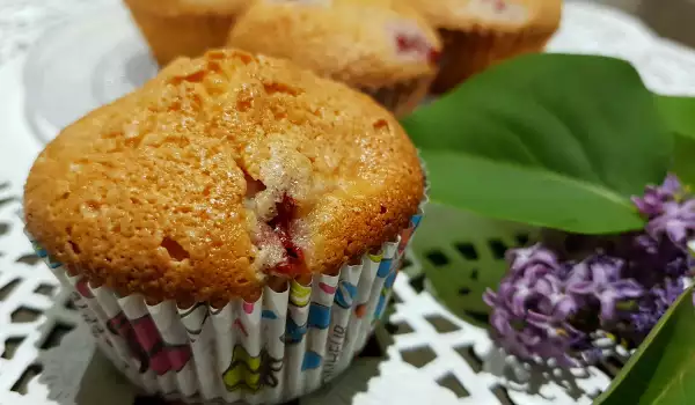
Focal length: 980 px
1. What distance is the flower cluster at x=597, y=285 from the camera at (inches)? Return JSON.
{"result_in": 7.5}
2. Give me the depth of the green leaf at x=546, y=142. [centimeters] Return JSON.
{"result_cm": 21.5}
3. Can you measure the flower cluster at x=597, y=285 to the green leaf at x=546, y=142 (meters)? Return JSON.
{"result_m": 0.038}
